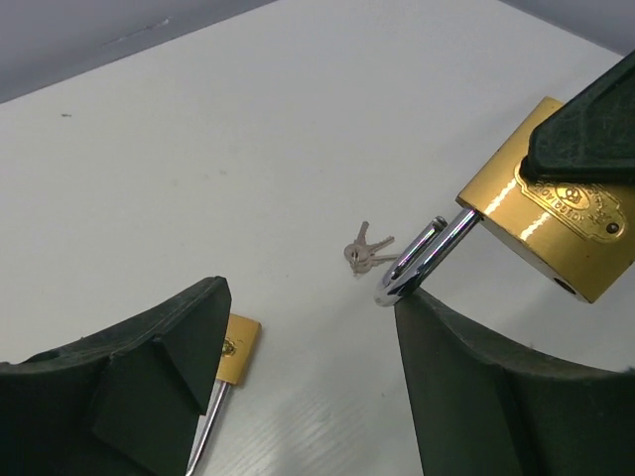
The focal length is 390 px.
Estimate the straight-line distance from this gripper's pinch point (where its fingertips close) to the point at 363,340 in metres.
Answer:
0.14

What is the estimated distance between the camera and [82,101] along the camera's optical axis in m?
0.45

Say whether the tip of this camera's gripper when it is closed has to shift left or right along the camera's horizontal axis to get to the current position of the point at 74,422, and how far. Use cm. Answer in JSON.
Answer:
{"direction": "left", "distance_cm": 3.4}

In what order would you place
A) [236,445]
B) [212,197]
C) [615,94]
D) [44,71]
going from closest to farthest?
[615,94] < [236,445] < [212,197] < [44,71]

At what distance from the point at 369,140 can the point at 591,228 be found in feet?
1.00

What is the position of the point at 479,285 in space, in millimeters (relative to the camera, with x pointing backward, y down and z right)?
(-299, 33, 122)

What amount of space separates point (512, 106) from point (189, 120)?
35.0 centimetres

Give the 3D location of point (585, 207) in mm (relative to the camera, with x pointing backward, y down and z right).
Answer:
(-105, -9, 72)

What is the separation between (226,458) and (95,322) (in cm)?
14.5

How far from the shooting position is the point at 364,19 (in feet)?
1.74

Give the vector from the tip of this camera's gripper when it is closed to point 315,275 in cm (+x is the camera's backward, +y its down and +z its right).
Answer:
(-15.9, 1.0, -0.1)

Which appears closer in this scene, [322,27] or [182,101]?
[182,101]

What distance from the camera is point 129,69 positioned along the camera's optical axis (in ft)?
1.57

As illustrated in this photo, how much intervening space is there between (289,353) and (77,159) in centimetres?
30.3

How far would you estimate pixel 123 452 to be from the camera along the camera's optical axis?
7.5 cm

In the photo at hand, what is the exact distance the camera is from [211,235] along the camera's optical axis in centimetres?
33.4

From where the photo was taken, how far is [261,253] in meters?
0.32

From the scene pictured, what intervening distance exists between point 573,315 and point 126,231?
367 mm

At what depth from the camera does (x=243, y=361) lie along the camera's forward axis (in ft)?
0.85

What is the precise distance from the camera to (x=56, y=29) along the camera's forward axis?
0.48 m

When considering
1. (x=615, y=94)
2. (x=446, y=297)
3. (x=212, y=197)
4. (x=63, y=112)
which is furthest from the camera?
(x=63, y=112)

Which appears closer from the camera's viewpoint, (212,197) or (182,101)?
(212,197)

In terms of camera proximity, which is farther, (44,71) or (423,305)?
(44,71)

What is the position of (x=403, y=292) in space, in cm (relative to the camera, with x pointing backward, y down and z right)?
(-12.8, 1.7, 2.7)

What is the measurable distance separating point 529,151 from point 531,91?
393mm

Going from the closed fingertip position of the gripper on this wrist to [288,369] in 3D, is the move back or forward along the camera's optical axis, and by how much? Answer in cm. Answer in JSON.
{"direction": "forward", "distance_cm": 11.9}

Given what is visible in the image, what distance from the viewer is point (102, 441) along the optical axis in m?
0.07
